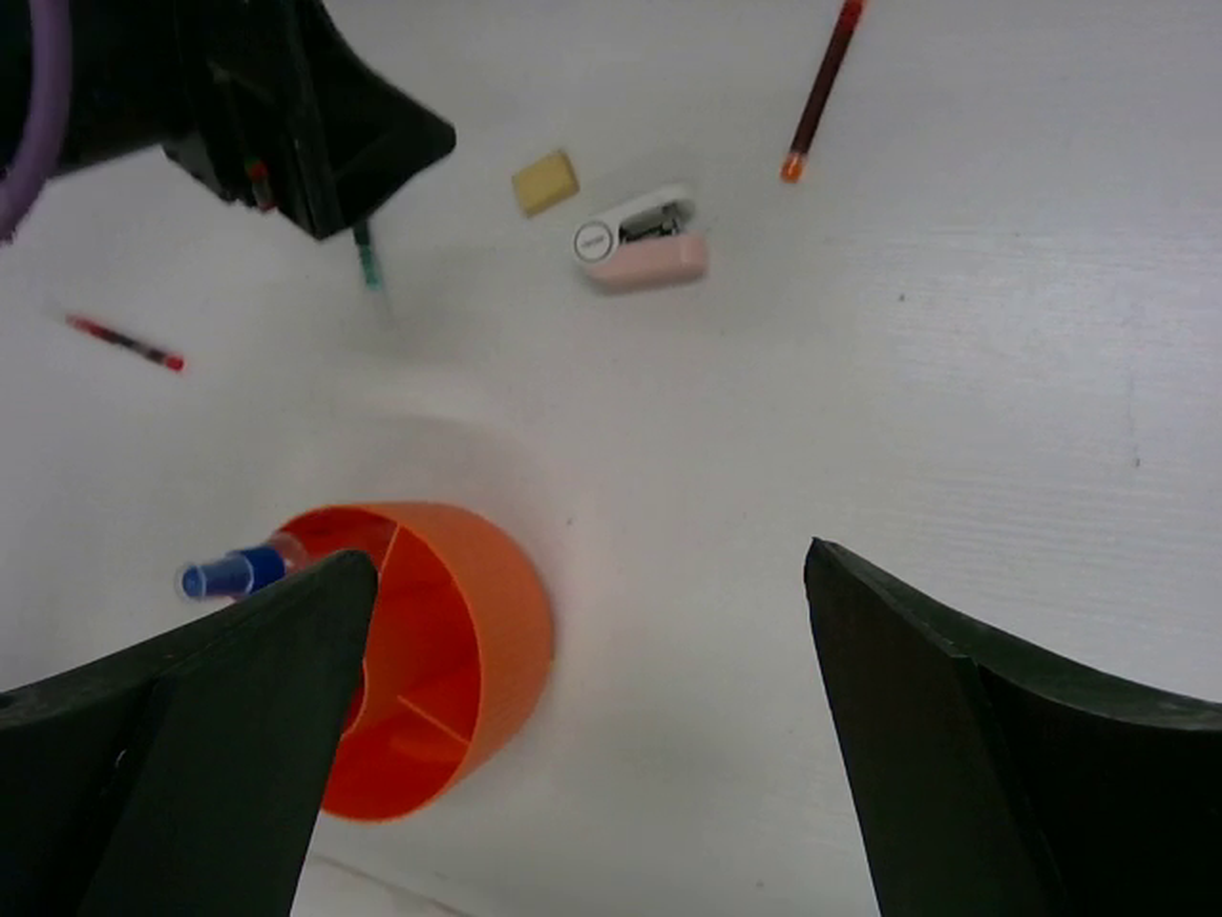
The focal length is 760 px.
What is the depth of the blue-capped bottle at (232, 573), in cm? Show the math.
True span ≈ 5.3 cm
Edges: (180, 592), (301, 550)
Span in pixels = √((301 - 180)² + (592 - 550)²) = 128 px
Distance from the camera = focal length × true span / span in pixels = 760 × 5.3 / 128 = 31.5 cm
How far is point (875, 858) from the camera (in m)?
0.112
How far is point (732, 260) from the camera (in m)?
0.386
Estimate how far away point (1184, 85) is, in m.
0.320
